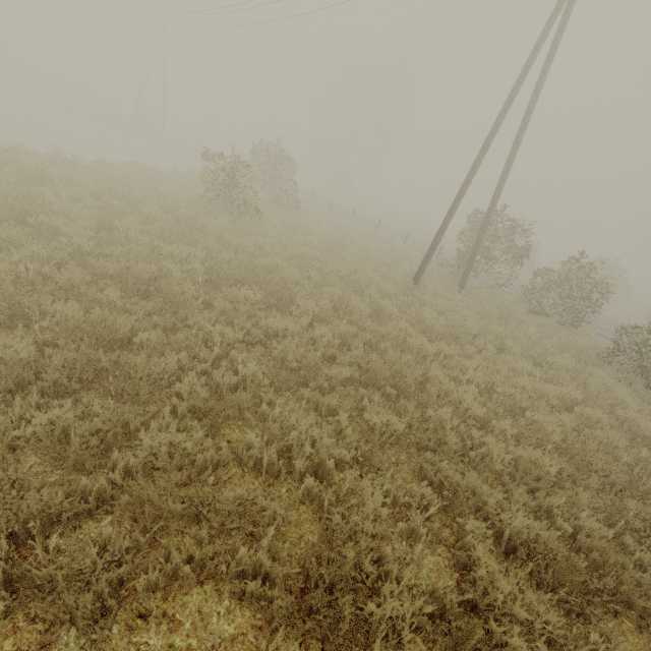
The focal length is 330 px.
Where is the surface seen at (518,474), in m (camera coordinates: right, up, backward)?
(2.77, -2.14, -4.67)

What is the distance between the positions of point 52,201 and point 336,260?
800 cm

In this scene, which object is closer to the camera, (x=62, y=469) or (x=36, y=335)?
(x=62, y=469)

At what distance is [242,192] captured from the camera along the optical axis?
42.7ft

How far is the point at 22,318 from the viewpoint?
189 inches

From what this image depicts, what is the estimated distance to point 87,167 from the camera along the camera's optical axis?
13.2 metres

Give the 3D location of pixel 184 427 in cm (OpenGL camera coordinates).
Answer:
(-160, -116, -369)

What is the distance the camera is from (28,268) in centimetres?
562

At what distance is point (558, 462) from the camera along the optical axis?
4.79 metres

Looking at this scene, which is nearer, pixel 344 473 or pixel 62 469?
pixel 62 469

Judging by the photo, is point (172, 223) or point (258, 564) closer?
point (258, 564)

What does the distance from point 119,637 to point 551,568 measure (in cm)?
389

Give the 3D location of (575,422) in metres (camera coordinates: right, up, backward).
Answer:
(4.92, -1.91, -6.41)

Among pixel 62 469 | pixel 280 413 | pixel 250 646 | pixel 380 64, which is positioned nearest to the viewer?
pixel 250 646

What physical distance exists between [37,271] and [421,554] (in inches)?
282

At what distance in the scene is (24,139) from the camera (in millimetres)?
17812

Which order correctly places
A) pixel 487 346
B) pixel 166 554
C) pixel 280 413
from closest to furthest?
pixel 166 554, pixel 280 413, pixel 487 346

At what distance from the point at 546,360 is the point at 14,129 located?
30150 millimetres

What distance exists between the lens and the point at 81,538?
8.87 ft

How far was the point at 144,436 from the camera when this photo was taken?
3164 millimetres

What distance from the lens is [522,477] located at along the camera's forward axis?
4945 millimetres
